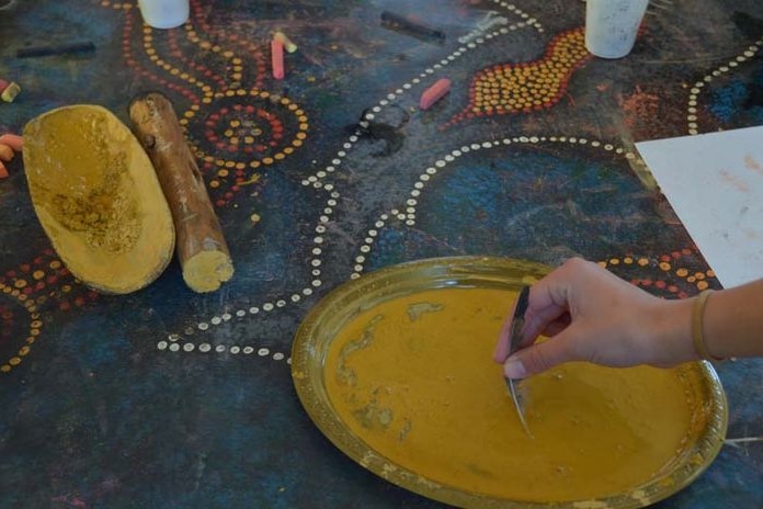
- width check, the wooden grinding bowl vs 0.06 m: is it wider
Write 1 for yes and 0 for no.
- 1
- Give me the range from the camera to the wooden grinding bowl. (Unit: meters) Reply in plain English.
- Seen from the camera, the wooden grinding bowl lies at a depth of 1.34 m.
